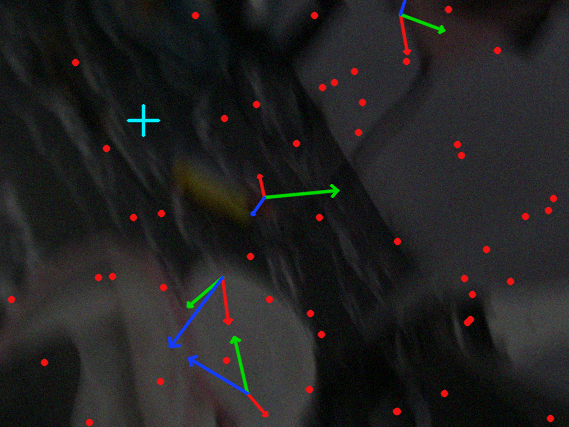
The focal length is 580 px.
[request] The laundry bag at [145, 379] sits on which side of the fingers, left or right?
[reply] Left, judging by the image.
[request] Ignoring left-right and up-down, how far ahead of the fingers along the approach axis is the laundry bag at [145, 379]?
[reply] 12.2cm.
